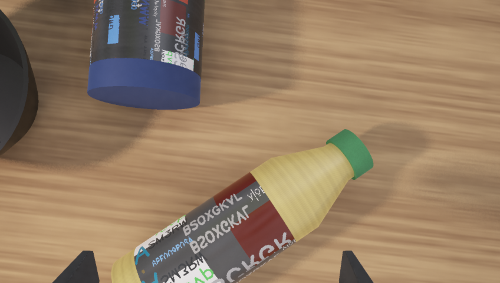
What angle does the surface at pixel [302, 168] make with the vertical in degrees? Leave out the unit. 53
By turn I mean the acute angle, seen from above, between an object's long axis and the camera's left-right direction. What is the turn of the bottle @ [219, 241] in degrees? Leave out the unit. 33
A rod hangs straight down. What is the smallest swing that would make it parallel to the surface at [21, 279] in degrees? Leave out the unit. 90
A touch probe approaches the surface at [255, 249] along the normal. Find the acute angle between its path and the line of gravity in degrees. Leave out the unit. 26
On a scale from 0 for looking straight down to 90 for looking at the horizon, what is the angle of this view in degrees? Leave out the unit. 6
